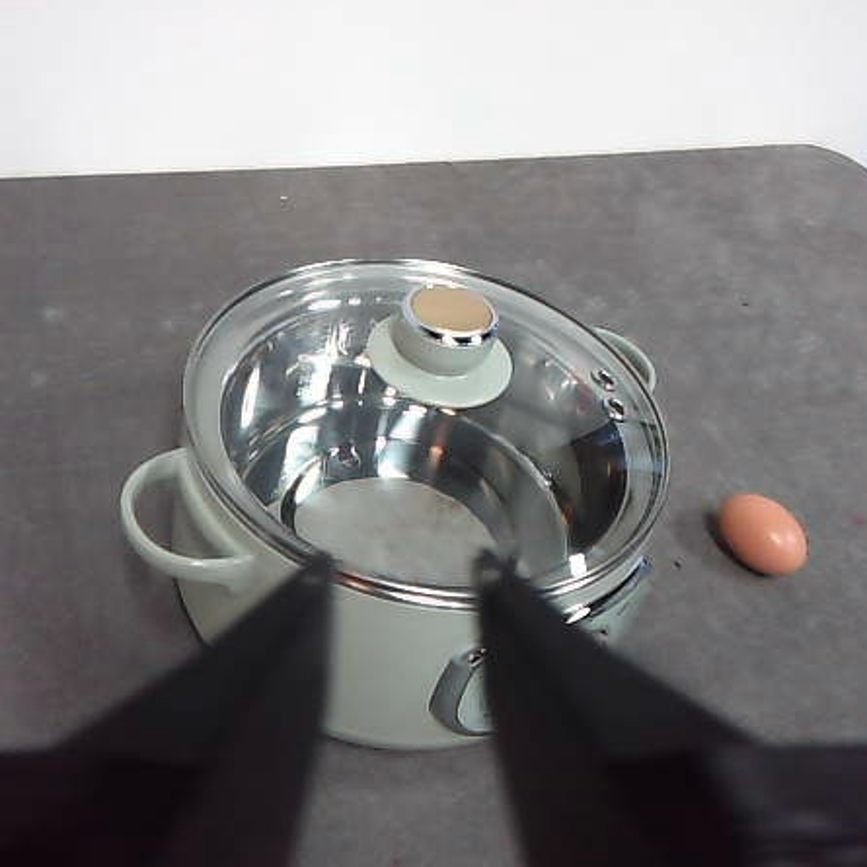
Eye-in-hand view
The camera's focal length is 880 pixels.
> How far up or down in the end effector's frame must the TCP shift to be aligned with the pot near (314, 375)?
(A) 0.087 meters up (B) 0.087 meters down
(B)
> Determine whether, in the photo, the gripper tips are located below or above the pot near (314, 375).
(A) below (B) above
(A)
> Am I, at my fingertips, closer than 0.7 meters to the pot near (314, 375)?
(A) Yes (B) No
(A)
